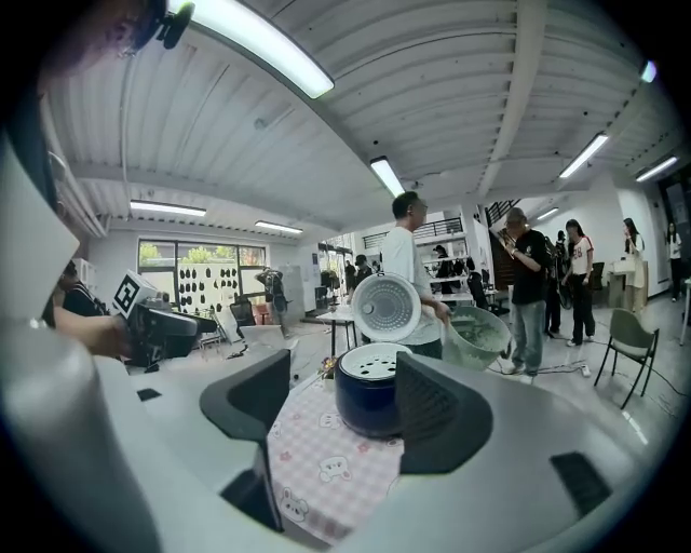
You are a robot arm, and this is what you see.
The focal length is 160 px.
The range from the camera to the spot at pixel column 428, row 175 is 2.08 metres.
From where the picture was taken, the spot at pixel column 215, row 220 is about 3.20 metres away.
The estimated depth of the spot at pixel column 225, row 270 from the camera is 3.89 metres.
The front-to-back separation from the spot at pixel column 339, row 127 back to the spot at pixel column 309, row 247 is 4.01 metres.
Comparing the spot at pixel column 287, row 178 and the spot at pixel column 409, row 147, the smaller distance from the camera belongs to the spot at pixel column 409, row 147.
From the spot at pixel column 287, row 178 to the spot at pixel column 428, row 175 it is 2.17 metres.
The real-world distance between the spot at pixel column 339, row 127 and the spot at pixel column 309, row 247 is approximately 4.21 metres.
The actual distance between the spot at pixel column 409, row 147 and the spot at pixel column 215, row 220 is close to 4.23 metres.
